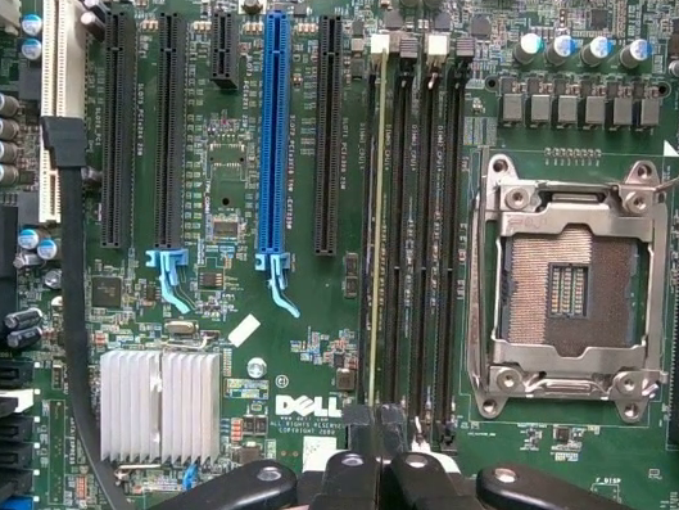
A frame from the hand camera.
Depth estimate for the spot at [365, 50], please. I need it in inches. 7.8
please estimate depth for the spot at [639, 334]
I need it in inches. 7.7
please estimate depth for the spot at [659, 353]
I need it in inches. 7.7
